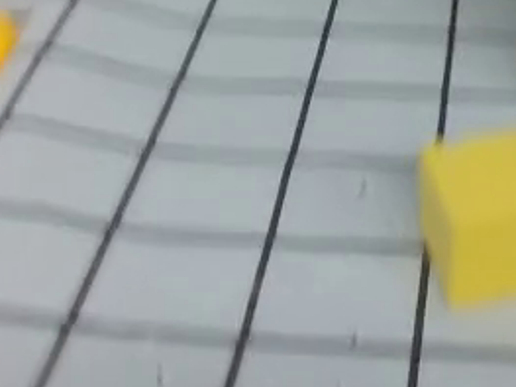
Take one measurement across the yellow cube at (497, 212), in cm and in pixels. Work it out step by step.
Physical size ≈ 4.7 cm
Edge pixels: (484, 136), (511, 295)
Size in pixels = √((511 − 484)² + (295 − 136)²) = 161 px
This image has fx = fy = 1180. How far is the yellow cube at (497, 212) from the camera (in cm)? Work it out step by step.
Depth = focal length × physical size ÷ size in pixels = 1180 × 4.7 ÷ 161 = 34.4 cm
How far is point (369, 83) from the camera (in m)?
0.439
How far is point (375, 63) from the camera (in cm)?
44.8
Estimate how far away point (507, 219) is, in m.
0.328
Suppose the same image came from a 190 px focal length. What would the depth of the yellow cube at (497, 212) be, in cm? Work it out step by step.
Depth = focal length × physical size ÷ size in pixels = 190 × 4.7 ÷ 161 = 5.5 cm
